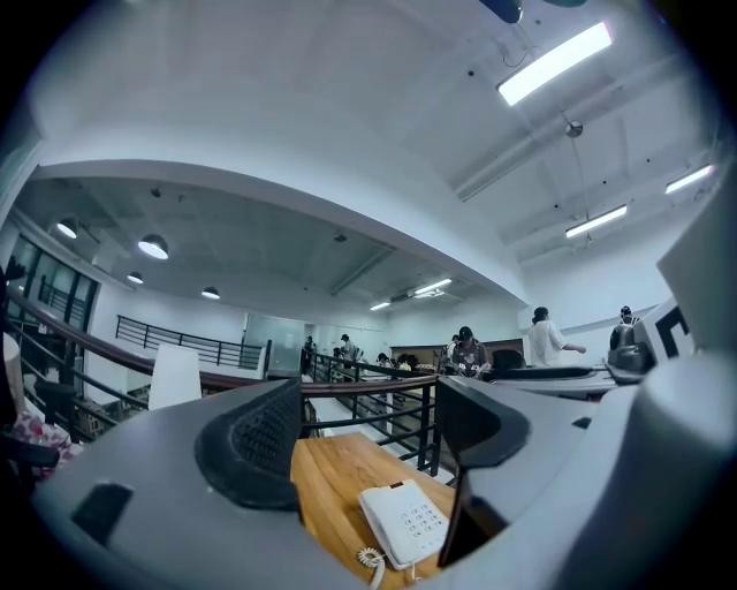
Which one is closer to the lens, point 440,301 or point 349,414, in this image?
Point 349,414, I think.

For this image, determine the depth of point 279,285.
Somewhere near 5.5m.

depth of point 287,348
About 5.7m.

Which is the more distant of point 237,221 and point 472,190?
It's point 237,221.

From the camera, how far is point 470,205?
Close to 2.5m.

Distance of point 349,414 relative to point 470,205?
I get 3.9m.

